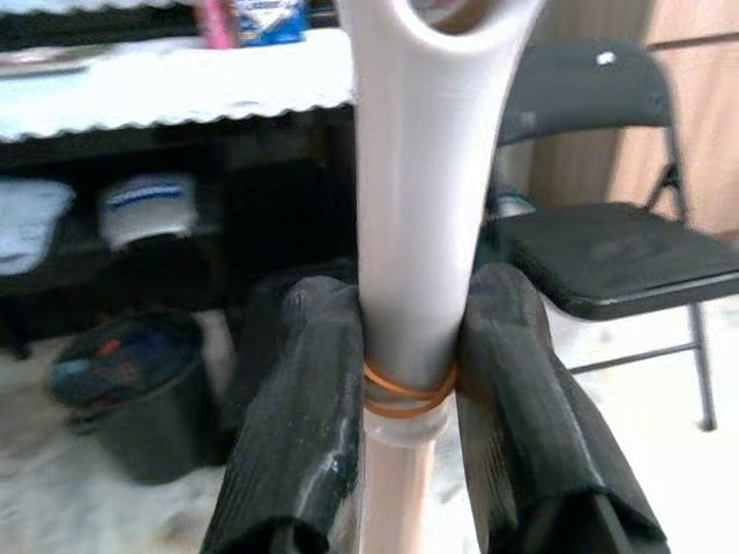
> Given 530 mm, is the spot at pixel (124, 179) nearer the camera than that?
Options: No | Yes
No
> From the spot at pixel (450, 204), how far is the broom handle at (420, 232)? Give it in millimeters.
6 mm
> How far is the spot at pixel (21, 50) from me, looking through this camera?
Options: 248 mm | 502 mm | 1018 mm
1018 mm
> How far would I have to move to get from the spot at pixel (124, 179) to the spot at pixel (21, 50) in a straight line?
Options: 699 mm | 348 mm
348 mm
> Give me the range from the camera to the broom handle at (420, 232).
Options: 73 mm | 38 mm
73 mm
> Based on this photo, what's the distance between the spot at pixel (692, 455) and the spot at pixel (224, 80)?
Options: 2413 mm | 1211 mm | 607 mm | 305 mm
1211 mm
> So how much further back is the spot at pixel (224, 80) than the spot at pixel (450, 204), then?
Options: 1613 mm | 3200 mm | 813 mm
813 mm
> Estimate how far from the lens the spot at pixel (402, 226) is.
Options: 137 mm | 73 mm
73 mm
